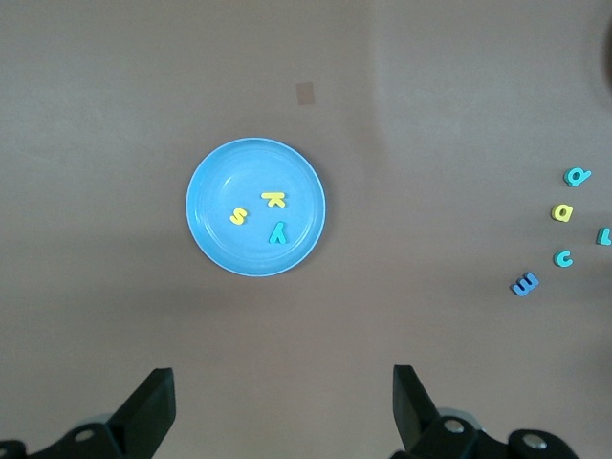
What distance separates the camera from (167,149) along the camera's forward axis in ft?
1.758

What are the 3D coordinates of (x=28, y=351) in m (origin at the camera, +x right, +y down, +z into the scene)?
(-0.451, 0.189, 0.590)

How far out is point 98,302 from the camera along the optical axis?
57.7cm

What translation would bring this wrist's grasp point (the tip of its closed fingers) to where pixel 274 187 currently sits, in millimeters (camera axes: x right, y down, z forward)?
(-39, -129, 376)

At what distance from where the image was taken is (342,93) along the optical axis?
0.523m

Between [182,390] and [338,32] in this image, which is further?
[182,390]

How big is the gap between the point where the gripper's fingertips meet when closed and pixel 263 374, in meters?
0.471

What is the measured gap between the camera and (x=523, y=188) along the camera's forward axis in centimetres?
55.0

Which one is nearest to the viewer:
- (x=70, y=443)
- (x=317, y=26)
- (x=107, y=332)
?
(x=70, y=443)

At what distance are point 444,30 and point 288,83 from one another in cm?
22.8

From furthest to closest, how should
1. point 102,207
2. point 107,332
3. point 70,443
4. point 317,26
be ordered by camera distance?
point 107,332 > point 102,207 > point 317,26 > point 70,443

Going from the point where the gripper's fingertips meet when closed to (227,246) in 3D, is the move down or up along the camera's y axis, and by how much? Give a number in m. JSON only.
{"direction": "up", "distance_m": 0.043}

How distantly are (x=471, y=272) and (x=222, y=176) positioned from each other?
405 mm

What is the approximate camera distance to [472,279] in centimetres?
57.4

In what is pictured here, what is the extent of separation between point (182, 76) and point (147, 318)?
0.370m

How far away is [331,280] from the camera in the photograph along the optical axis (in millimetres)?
572

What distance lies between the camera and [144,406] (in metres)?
0.123

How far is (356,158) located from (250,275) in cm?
23.2

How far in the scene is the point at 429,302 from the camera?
22.84 inches

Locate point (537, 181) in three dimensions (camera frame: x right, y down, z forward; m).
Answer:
(0.341, -0.078, 0.548)

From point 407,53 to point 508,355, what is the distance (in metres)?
0.494

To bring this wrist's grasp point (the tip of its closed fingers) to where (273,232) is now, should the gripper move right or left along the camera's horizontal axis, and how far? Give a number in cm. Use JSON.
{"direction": "left", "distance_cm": 4.3}

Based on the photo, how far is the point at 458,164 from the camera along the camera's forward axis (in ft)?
1.780

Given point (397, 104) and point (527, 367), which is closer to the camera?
point (397, 104)

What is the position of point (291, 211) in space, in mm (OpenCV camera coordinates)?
(-26, -32, 547)

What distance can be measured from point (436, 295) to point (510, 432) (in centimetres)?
28.4

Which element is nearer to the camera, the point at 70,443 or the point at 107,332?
the point at 70,443
